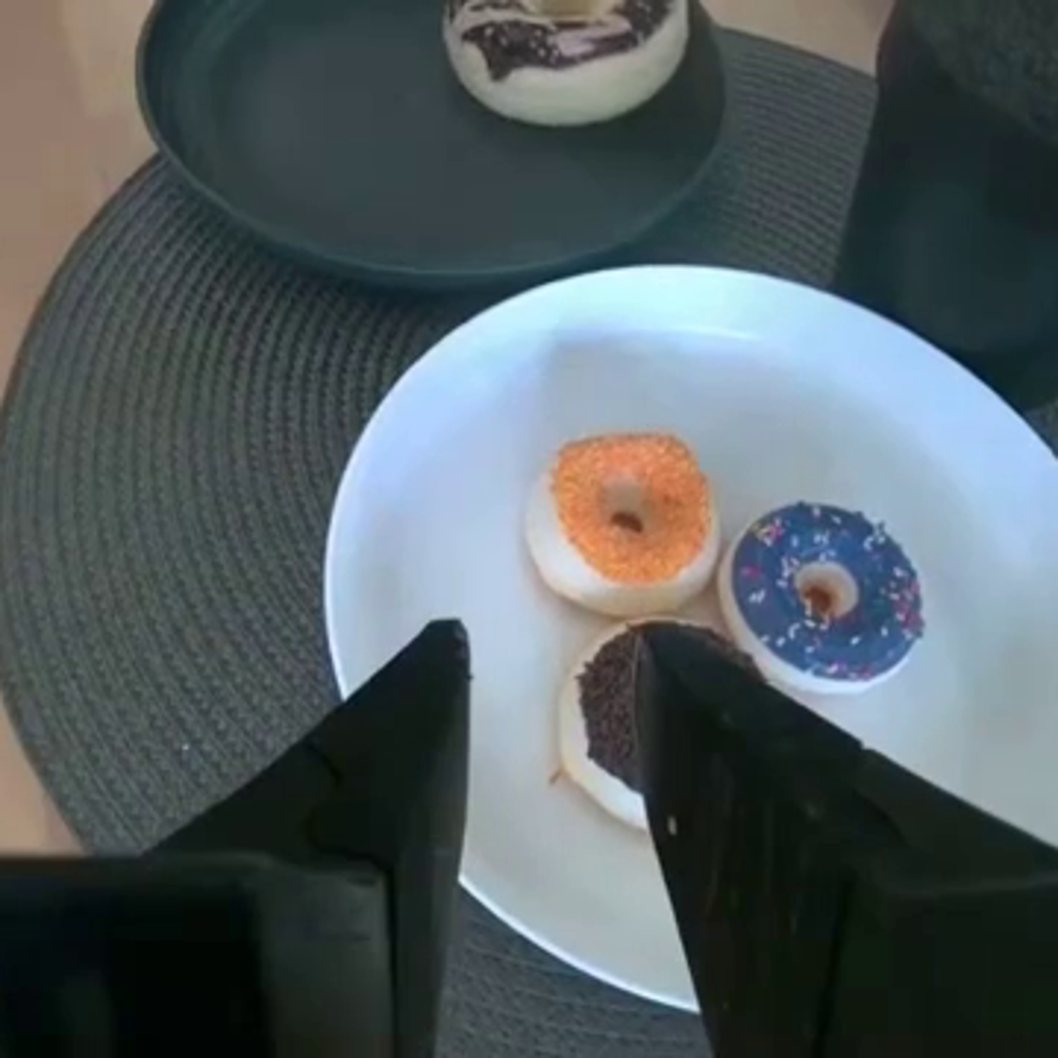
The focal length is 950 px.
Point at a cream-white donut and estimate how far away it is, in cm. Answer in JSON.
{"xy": [559, 60], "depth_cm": 31.0}
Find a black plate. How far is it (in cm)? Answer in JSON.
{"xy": [318, 121], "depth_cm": 33.0}
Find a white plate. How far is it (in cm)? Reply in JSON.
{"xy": [821, 407], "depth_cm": 27.9}
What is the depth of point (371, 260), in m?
0.27
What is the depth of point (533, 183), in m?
0.32
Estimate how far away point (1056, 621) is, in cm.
23.8
